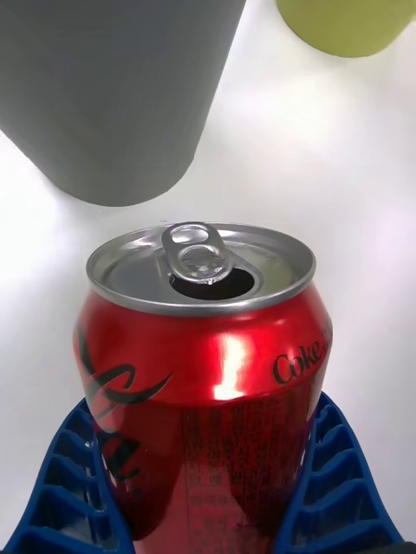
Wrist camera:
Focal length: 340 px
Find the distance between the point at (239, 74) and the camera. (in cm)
around 35.4 cm

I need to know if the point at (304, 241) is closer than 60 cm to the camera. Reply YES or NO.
YES

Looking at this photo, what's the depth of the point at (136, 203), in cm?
around 31.3 cm

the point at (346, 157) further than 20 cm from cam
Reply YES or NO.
YES

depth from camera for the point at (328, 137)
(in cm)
around 35.3 cm

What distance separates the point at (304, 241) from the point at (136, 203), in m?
around 0.162 m

